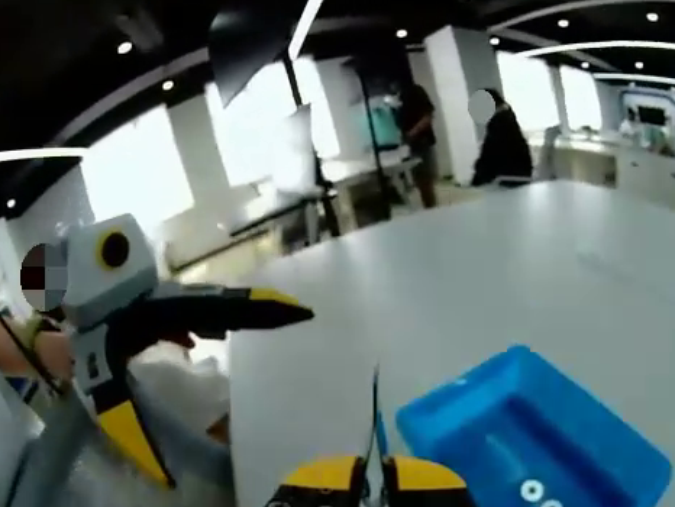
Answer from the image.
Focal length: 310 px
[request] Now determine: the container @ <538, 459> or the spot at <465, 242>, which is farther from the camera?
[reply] spot at <465, 242>
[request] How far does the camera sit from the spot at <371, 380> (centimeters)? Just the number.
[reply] 29
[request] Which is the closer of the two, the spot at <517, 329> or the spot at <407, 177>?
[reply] spot at <517, 329>
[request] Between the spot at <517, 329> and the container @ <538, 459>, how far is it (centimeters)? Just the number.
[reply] 17
